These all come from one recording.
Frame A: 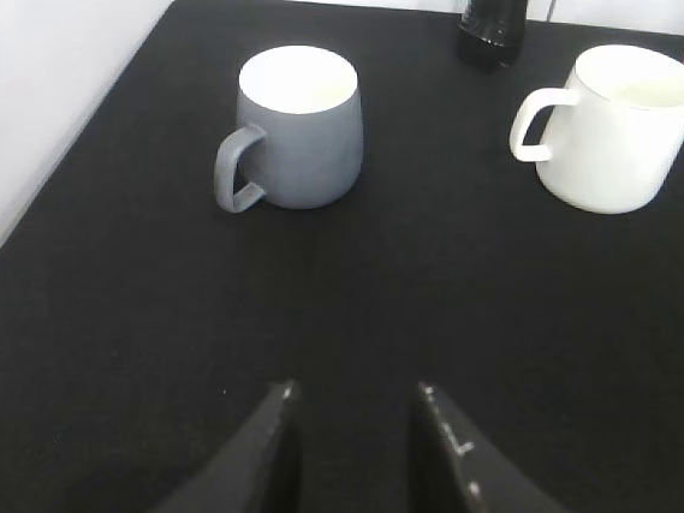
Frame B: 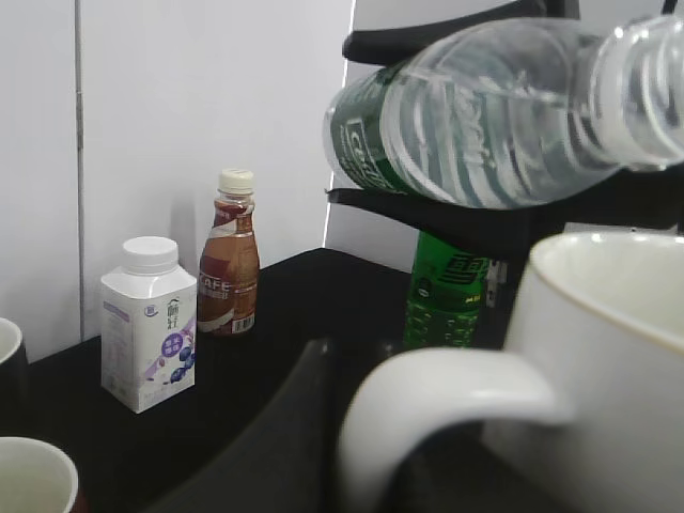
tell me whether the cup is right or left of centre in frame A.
right
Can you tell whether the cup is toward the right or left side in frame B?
left
